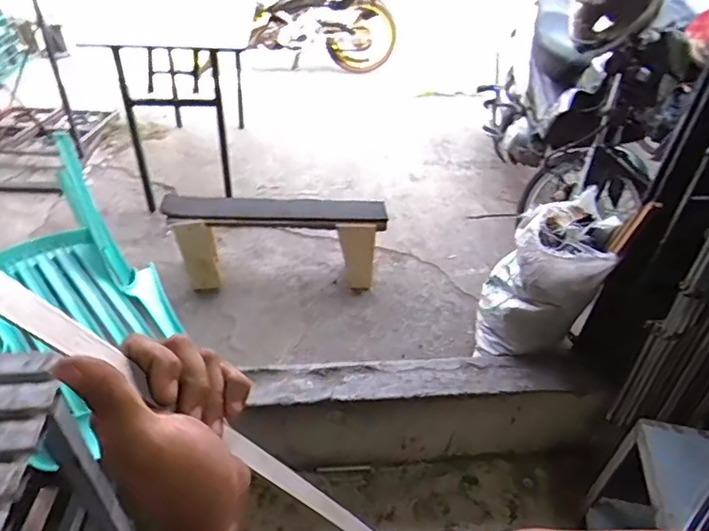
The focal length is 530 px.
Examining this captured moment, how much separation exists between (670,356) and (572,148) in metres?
0.828

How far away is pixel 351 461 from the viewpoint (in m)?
1.693

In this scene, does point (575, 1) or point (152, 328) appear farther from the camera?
point (575, 1)

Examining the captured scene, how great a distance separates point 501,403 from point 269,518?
0.774 metres

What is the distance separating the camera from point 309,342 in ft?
5.969

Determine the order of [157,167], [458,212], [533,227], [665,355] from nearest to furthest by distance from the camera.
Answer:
1. [665,355]
2. [533,227]
3. [458,212]
4. [157,167]

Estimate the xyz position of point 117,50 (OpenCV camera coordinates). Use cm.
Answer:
(-86.8, -78.6, 195.3)

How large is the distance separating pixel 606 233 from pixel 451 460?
83.6 cm

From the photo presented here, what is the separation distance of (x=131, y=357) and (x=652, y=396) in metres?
1.445

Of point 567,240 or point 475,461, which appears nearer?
point 567,240

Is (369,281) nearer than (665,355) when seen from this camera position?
No

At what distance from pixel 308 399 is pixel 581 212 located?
0.943m

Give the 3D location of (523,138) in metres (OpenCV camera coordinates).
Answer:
(0.704, -0.529, 2.212)

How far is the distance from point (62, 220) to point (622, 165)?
7.263ft

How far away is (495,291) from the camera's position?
1.626 m

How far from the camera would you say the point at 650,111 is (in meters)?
1.817

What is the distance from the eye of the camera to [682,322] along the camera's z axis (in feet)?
4.087

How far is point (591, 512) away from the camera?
1.420m

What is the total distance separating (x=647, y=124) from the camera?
1.935m

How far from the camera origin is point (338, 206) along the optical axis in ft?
6.181

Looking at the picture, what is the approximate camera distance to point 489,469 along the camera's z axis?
1654mm

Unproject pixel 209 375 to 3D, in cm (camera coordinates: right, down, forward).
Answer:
(-9.8, 7.5, 36.1)

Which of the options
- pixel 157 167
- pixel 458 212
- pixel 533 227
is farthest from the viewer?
pixel 157 167
